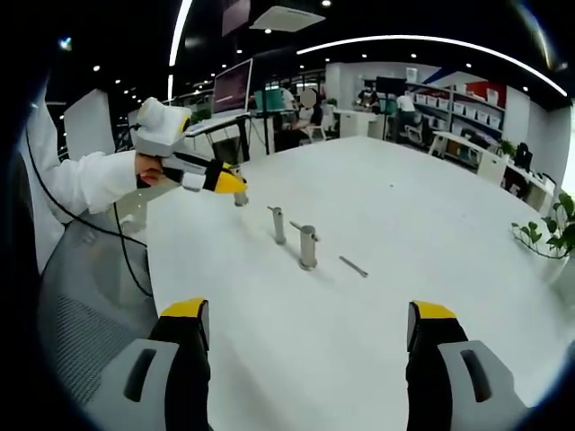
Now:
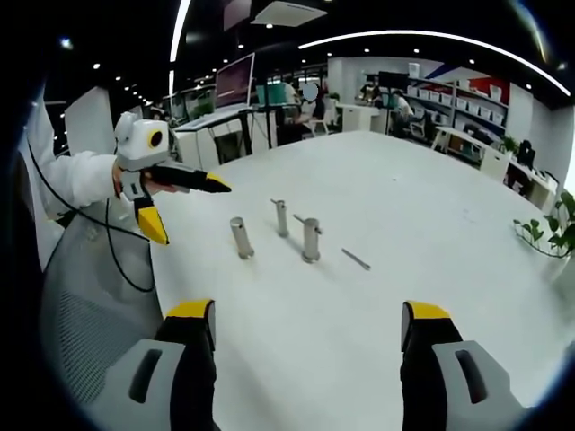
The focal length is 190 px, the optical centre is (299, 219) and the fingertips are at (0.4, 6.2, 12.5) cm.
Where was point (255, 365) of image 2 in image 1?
[255, 368]
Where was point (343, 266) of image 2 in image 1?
[340, 273]
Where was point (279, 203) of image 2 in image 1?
[276, 210]
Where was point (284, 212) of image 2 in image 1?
[281, 219]
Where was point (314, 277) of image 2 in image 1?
[311, 284]
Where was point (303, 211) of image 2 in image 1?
[299, 218]
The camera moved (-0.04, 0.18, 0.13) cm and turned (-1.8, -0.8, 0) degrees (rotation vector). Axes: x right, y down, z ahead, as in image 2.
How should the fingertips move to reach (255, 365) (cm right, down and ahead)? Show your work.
In image 1: (255, 368)
Lens distortion: too large to triangulate
Depth ≈ 15.3 cm
Right of the camera ≈ -4.6 cm
Down from the camera ≈ 15.3 cm
From the fingertips = (right, down, depth) − fingertips = (-4.6, 15.3, 15.3) − (0.4, 6.2, 12.5) = (-5.0, 9.1, 2.8) cm
Between the fingers? no
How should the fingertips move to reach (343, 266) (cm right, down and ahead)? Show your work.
In image 1: (340, 273)
Lens distortion: small
Corrected for the turn = (340, 273) rotated by (1.8, 0.8, 0) degrees = (342, 267)
Shift in x = 342 − 343 = -1 px, too small to triangulate
Depth ≈ 25.9 cm
Right of the camera ≈ 6.2 cm
Down from the camera ≈ 6.7 cm
From the fingertips = (right, down, depth) − fingertips = (6.2, 6.7, 25.9) − (0.4, 6.2, 12.5) = (5.8, 0.5, 13.4) cm
Between the fingers? no
